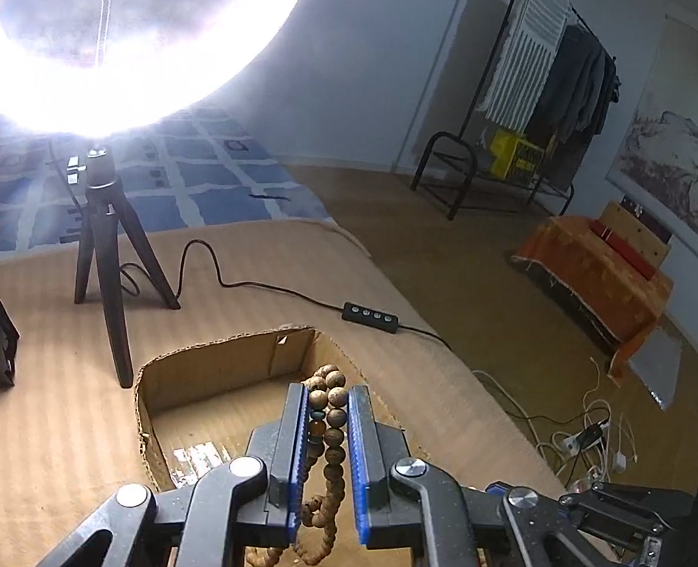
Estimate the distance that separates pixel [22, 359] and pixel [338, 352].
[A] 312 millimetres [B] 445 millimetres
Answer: [A] 312 millimetres
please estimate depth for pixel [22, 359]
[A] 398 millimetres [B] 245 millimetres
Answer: [B] 245 millimetres
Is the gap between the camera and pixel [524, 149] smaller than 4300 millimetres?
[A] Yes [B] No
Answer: [A] Yes
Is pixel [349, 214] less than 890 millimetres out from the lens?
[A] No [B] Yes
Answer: [A] No
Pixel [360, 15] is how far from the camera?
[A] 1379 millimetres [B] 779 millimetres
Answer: [A] 1379 millimetres
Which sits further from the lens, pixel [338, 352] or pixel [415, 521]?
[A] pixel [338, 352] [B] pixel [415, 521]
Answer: [A] pixel [338, 352]
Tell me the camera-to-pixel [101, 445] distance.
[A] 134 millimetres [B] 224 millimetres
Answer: [B] 224 millimetres
